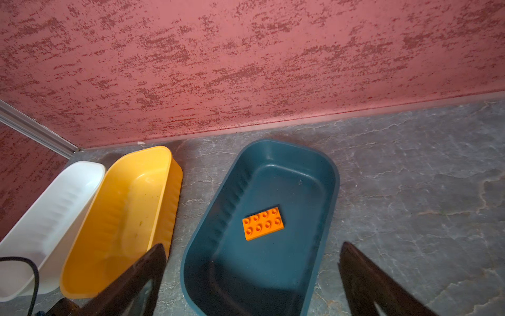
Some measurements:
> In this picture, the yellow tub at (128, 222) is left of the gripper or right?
left
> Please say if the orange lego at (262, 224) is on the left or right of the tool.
right
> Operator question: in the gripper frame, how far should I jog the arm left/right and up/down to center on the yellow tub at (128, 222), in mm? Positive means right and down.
(-251, 202)
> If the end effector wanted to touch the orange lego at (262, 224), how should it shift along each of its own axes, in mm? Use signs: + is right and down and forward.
(23, 138, 146)
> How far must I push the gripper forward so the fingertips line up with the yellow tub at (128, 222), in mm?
214
